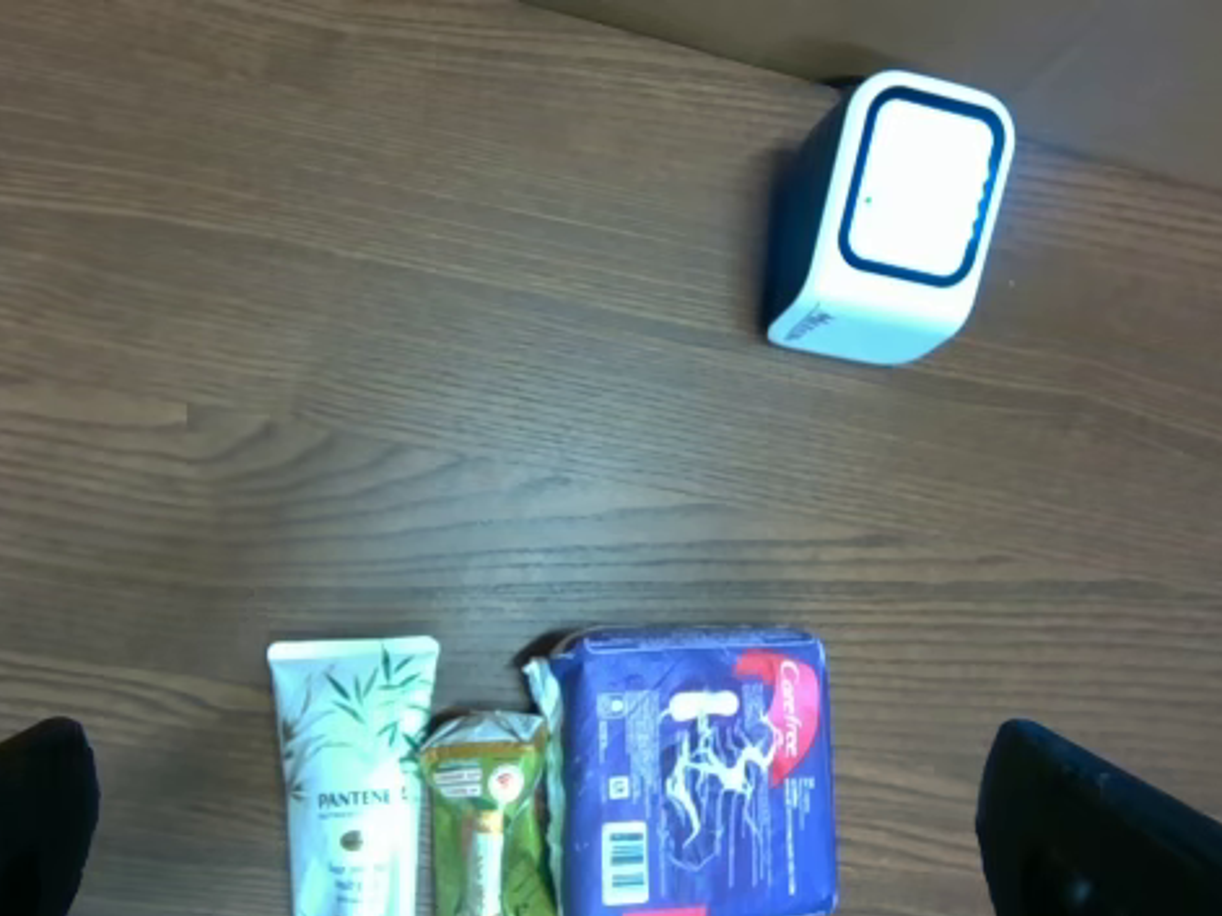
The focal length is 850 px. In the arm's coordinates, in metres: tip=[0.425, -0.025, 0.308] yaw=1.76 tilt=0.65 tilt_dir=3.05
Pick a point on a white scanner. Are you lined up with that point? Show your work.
White scanner: pixel (891, 219)
Spot straight below the gripper: (382, 644)
Gap right in the picture ≈ 0.229 m
Gap up in the picture ≈ 0.203 m
Picture right, in the arm's axes = (cos(yaw), sin(yaw)) = (cos(1.76), sin(1.76)) = (-0.188, 0.982)
Picture up, in the arm's axes = (-sin(yaw), cos(yaw)) = (-0.982, -0.188)
Move = gap right × picture right + gap up × picture up = 0.229 × (-0.188, 0.982) + 0.203 × (-0.982, -0.188) = (-0.242, 0.187) m
Goal = tip + move = (0.425, -0.025) + (-0.242, 0.187) = (0.183, 0.162) m
Distance to move = √((-0.242)² + 0.187²) = 0.306 m
Lined up (within 0.02 m)? 0.306 ≥ 0.02, so no
